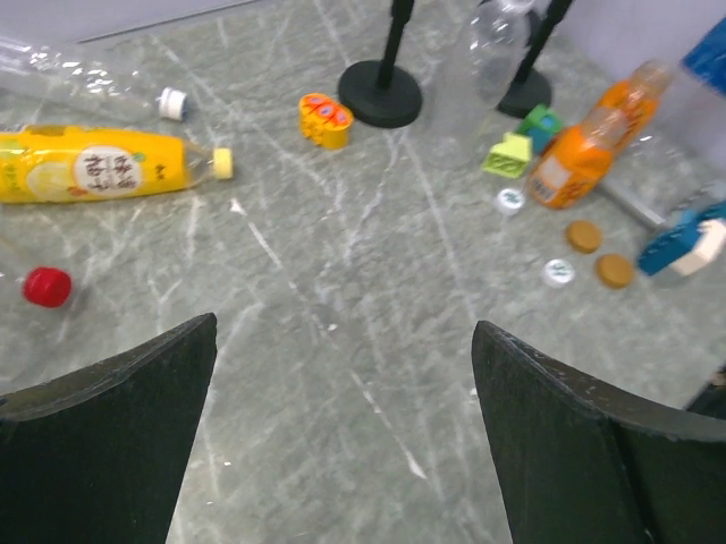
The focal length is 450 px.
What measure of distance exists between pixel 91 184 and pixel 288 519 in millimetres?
332

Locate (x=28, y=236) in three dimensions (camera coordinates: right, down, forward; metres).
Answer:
(-0.307, -0.036, 0.405)

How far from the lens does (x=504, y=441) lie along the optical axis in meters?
0.113

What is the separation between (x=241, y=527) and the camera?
0.327 metres

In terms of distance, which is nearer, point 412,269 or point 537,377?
point 537,377

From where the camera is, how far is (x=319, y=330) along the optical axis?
40.8 cm

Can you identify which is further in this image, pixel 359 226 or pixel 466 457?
pixel 359 226

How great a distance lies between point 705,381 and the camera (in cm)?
45.0

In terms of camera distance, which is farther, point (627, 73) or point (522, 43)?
point (627, 73)

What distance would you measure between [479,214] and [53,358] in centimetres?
43.3

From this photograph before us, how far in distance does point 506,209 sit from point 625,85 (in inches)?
8.18

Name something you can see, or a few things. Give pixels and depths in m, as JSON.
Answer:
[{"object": "red cap", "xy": [47, 287], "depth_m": 0.343}, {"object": "yellow bottle", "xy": [91, 166], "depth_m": 0.388}, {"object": "white cap", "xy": [171, 103], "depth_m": 0.472}]

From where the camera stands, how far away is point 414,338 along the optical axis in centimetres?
42.0

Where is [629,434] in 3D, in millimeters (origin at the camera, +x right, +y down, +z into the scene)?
(37, 22, 61)

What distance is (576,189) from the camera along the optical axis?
49.2 cm

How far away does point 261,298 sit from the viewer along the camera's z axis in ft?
1.357

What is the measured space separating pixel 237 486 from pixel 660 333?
445mm

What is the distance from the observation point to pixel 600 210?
537 millimetres
